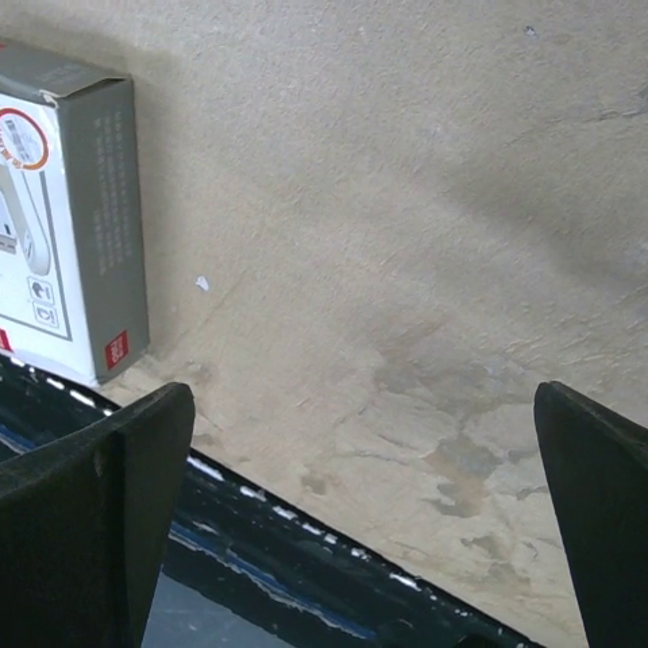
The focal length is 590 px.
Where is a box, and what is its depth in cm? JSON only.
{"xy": [22, 114], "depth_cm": 15.8}
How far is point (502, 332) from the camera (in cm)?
19.4
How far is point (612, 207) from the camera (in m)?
0.160
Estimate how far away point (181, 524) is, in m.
0.319
